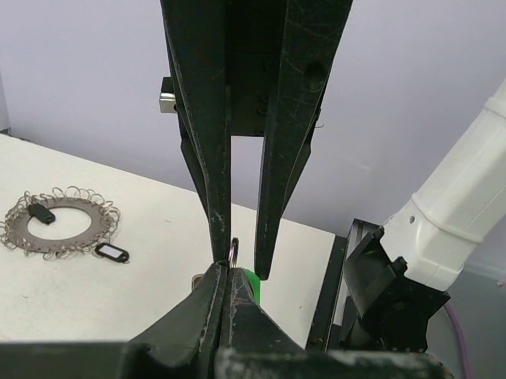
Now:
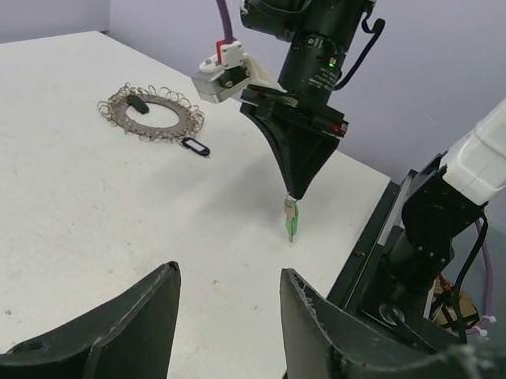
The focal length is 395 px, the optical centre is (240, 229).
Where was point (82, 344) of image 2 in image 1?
on the gripper
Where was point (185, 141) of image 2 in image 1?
[99, 248]
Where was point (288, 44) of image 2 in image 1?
hidden
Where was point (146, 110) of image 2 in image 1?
[52, 219]
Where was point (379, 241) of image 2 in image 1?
[335, 320]
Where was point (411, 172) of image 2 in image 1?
[355, 221]
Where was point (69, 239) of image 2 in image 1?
out of view
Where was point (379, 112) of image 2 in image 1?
[308, 168]
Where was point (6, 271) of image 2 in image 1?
out of view
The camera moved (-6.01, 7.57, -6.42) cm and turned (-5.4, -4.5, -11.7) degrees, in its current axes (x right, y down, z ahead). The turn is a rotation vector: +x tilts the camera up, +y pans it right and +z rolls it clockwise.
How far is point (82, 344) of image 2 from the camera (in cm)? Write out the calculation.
Match in image 1: it moves with the camera, so can't triangulate
Depth ≈ 7.5 cm
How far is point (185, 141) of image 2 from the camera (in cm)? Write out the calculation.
Match in image 1: (99, 248)
Lens distortion: small
Without the rotation = (99, 248) rotated by (5.4, 4.5, 11.7) degrees = (135, 186)
Disparity in x = 135 - 185 = -50 px
Pixels from centre = 135 - 240 = -105 px
Depth = (focal length × move right - pixels from centre × move ahead) / disparity = (395 × (-6.01) - (-105) × (-6.42)) / (-50) = (-2373.95 - 674.1) / (-50) = -3048.05 / (-50) = 61.0 cm
